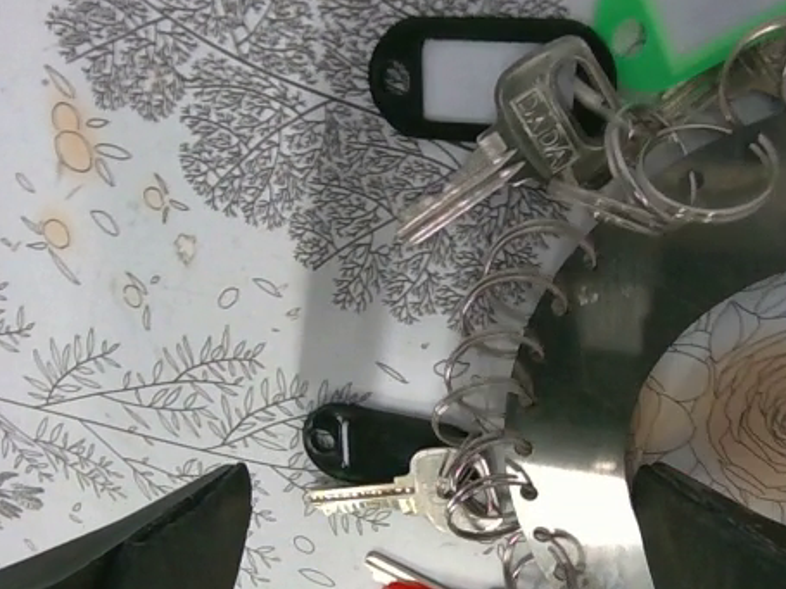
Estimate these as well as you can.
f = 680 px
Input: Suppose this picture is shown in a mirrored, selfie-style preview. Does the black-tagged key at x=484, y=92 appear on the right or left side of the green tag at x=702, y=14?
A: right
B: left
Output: A: right
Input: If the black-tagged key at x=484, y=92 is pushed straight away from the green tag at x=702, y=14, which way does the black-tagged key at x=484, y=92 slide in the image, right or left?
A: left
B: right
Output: A: left
